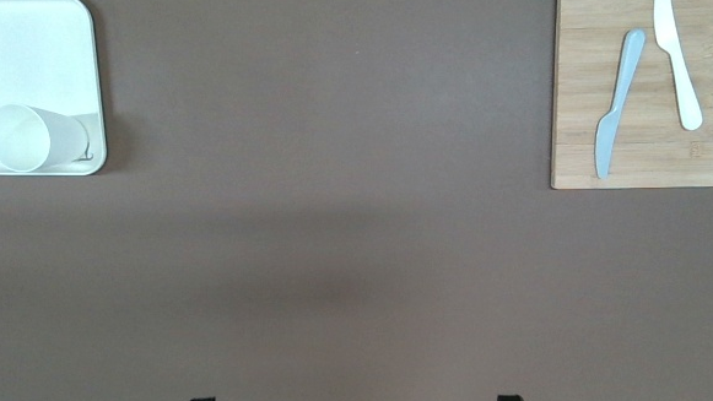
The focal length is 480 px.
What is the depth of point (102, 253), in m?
0.639
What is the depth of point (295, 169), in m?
0.607
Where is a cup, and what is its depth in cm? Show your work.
Location: (34, 137)
Edge pixels: (40, 109), (40, 168)
Apparent size = 168 − 109 = 59 px
True size ≈ 6.7 cm
Distance = focal length × true size ÷ apparent size = 480 × 6.7 ÷ 59 = 54.5 cm
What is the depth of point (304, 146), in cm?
60.2
